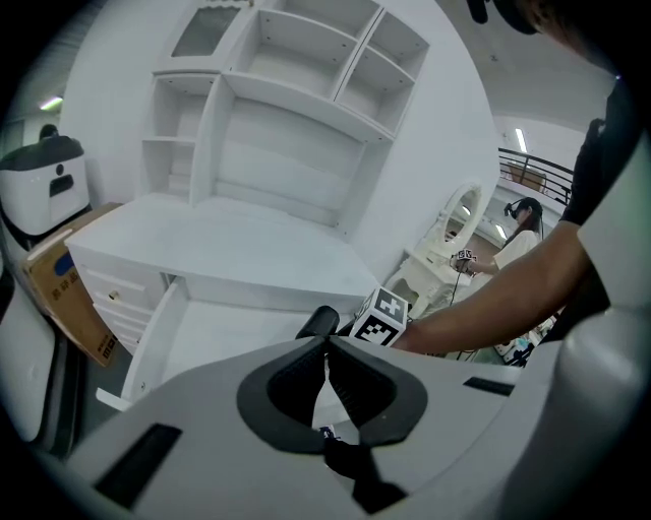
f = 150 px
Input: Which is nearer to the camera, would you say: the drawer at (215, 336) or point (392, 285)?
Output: I'd say the drawer at (215, 336).
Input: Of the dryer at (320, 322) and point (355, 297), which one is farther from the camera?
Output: Looks like point (355, 297).
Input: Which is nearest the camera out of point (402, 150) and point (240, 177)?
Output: Pretty sure it's point (240, 177).
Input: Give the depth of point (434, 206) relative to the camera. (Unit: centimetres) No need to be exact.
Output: 107cm.
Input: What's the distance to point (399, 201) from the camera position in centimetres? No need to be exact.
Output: Estimated at 96cm.
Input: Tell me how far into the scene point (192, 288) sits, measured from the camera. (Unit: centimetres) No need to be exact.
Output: Close to 32cm.
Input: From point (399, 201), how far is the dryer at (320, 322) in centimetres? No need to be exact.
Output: Roughly 99cm in a straight line.
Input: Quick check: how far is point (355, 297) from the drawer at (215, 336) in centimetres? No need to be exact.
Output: Around 37cm.
